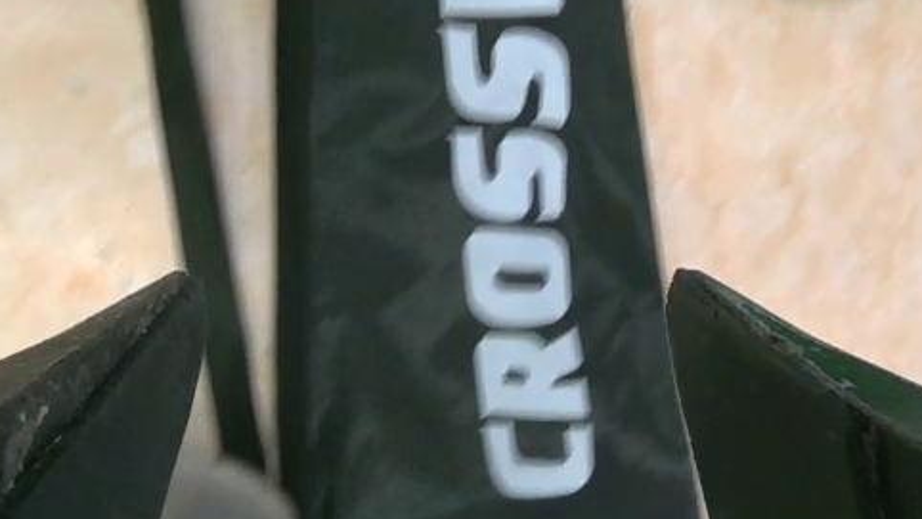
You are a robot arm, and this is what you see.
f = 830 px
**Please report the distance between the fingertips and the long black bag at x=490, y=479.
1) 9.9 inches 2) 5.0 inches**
1) 9.9 inches

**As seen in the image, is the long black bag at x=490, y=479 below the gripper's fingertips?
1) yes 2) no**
1) yes

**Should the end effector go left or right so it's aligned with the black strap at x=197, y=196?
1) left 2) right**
1) left

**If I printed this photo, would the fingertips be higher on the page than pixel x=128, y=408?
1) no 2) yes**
2) yes

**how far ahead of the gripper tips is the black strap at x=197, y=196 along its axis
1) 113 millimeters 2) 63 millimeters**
1) 113 millimeters

